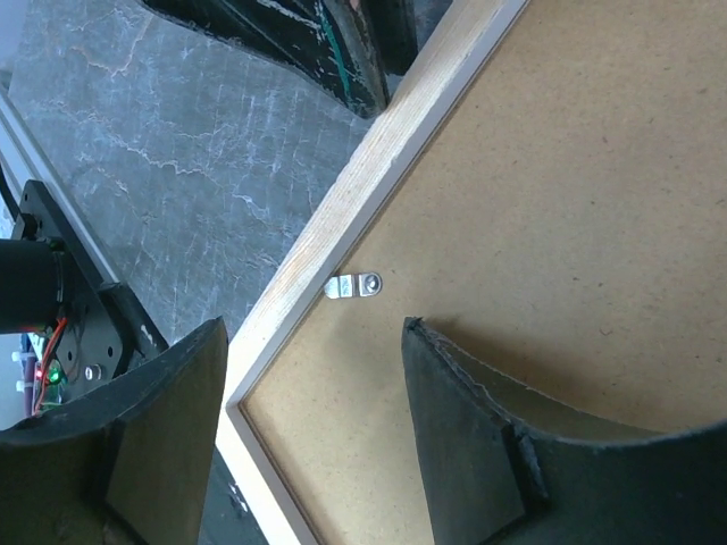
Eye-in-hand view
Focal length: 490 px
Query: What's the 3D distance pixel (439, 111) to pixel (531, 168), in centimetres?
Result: 3.2 centimetres
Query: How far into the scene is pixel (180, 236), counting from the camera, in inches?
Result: 9.9 inches
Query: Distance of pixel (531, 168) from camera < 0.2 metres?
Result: Yes
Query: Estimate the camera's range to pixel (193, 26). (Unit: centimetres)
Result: 13.5 centimetres
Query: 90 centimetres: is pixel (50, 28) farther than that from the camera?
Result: No
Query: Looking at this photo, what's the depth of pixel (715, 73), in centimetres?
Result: 11.5 centimetres
